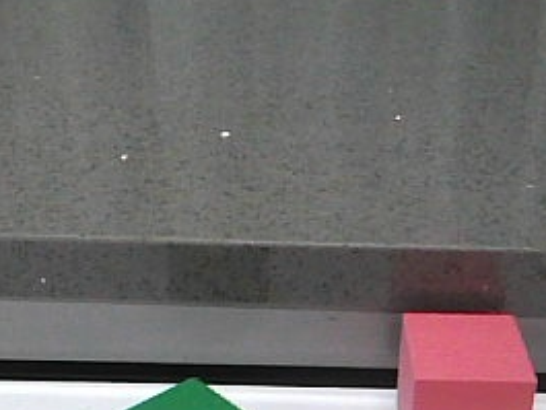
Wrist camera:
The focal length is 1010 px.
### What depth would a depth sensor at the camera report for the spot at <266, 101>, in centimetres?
roughly 73.6 cm

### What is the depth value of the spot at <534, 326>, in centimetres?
roughly 56.2 cm

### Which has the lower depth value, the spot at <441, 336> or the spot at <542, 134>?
the spot at <441, 336>

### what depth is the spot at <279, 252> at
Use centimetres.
roughly 54.7 cm

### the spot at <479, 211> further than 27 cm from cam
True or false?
true

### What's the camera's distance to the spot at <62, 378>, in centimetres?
roughly 59.3 cm

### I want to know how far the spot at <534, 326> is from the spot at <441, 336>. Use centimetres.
roughly 6.8 cm

